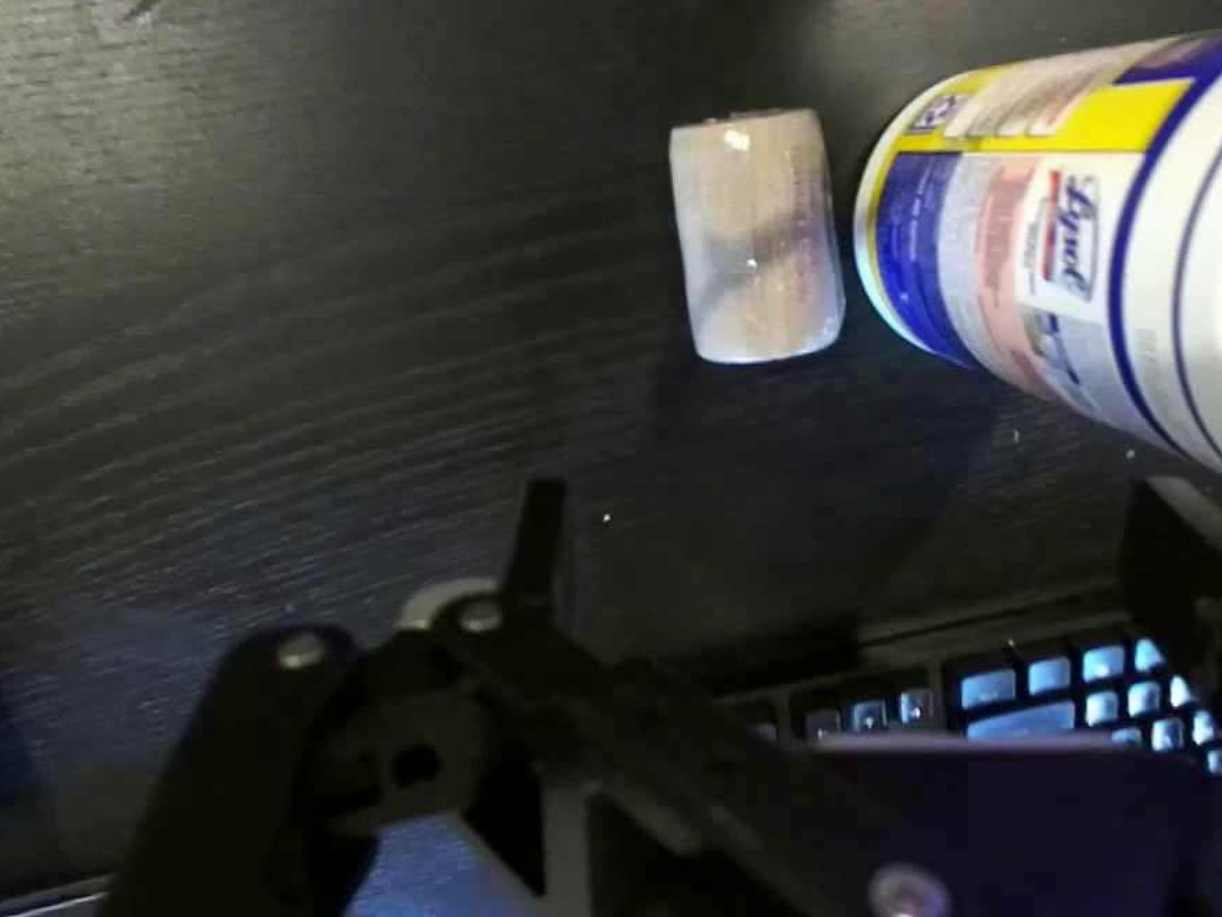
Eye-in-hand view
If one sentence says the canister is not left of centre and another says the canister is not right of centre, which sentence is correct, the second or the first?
The first.
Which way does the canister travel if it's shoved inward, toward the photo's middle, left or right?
Left.
